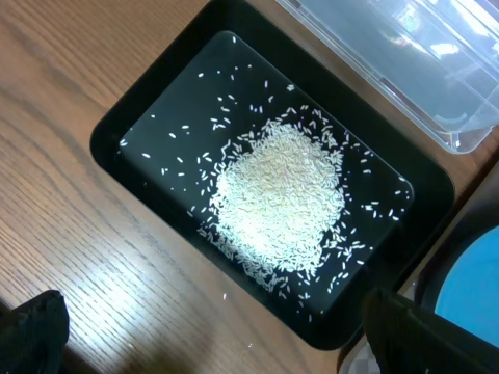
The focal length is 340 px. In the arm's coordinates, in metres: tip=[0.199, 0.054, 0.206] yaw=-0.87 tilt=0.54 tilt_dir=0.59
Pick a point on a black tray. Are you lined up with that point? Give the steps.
Black tray: pixel (228, 43)
Going straight down, the gripper lands at: (196, 243)
Gap right in the picture ≈ 0.029 m
Gap up in the picture ≈ 0.189 m
Picture right, in the arm's axes = (cos(yaw), sin(yaw)) = (cos(-0.87), sin(-0.87)) = (0.645, -0.764)
Picture up, in the arm's axes = (-sin(yaw), cos(yaw)) = (0.764, 0.645)
Move = gap right × picture right + gap up × picture up = 0.029 × (0.645, -0.764) + 0.189 × (0.764, 0.645) = (0.163, 0.100) m
Target = tip + move = (0.199, 0.054) + (0.163, 0.100) = (0.362, 0.154) m
Length of the move = √(0.163² + 0.100²) = 0.191 m
Lined up (within 0.02 m)? 0.191 ≥ 0.02, so no
